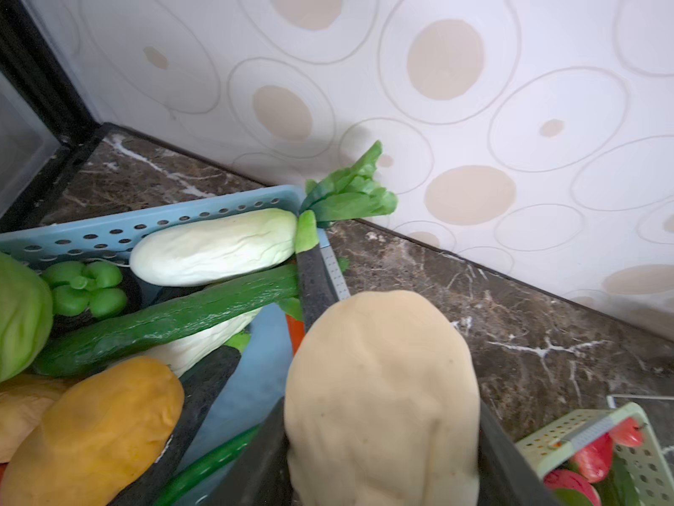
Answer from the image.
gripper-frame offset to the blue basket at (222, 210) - 13.2 cm left, then 1.0 cm up, then 17.4 cm forward
